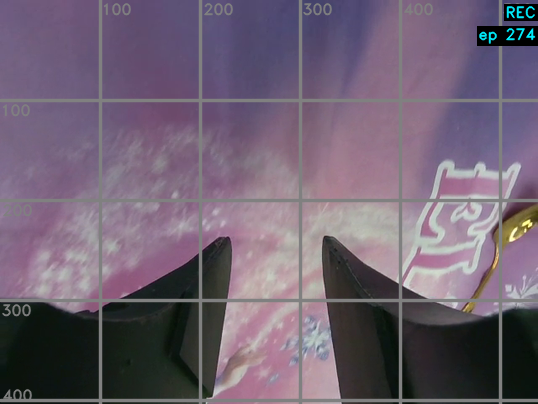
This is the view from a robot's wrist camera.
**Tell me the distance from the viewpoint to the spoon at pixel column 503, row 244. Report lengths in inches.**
about 10 inches

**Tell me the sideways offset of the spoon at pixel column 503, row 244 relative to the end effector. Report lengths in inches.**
right: 7 inches

